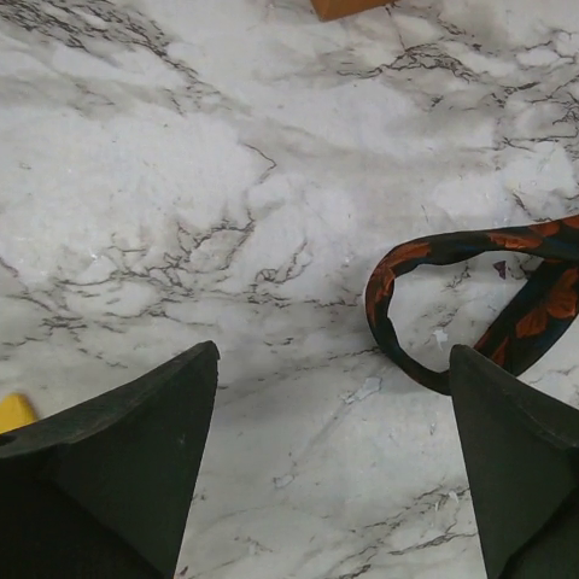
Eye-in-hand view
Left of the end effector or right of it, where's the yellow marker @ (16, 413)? The answer is left.
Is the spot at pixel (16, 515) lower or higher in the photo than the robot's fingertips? In the photo, the spot at pixel (16, 515) appears lower than the robot's fingertips.
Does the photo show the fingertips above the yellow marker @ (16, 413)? Yes.
